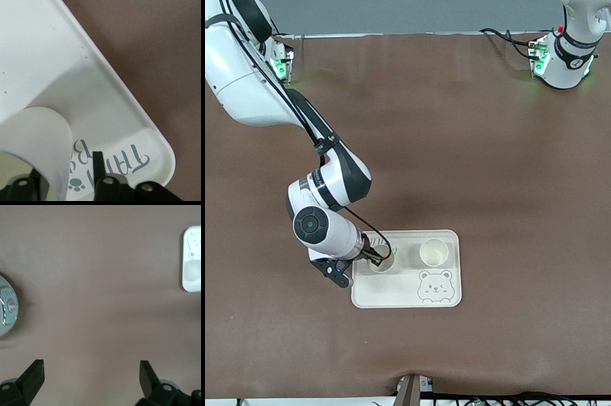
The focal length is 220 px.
Operator: Say the move that gets the fingers lined up with the tray at 14,30. Use a full sentence.
Robot: Aiming the tool tip at the tray at 14,30 without moving forward requires 4.6 cm to the left and 9.9 cm up.
